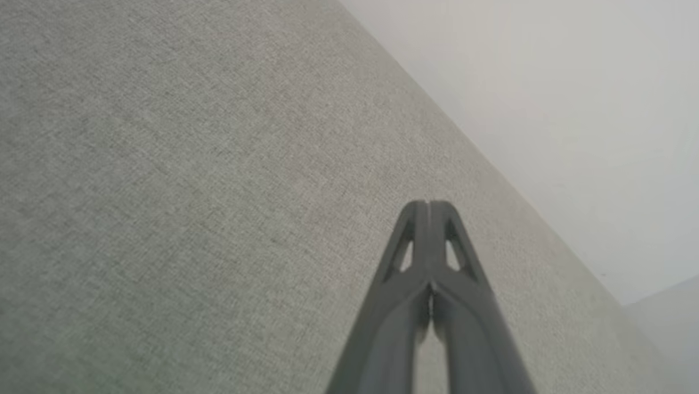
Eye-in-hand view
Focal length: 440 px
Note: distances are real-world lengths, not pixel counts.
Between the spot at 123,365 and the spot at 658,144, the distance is twenty-eight inches.
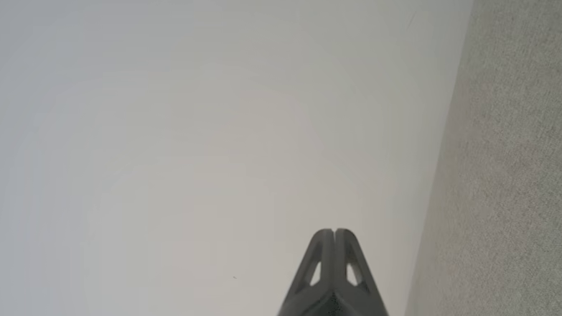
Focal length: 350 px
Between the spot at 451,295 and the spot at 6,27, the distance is twenty-four inches.
